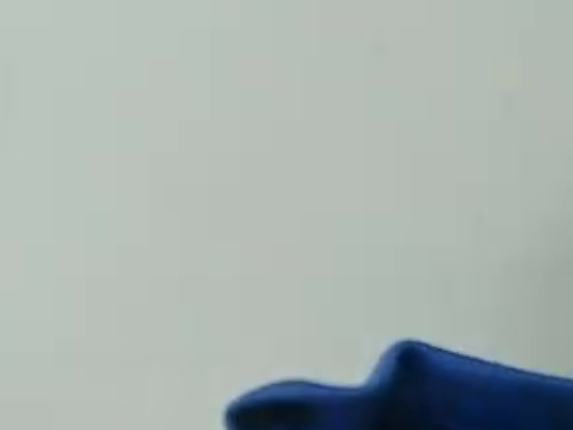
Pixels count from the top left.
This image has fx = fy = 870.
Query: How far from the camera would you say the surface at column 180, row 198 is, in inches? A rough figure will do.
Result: Maybe 17 in.
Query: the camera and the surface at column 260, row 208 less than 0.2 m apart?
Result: no
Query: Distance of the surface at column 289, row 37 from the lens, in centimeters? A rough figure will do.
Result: About 40 cm from the camera.
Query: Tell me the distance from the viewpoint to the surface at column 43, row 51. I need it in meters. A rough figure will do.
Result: About 0.40 m.
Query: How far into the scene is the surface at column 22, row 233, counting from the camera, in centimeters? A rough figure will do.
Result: It's roughly 44 cm from the lens.
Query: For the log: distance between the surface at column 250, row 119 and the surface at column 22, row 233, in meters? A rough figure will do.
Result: Around 0.13 m.
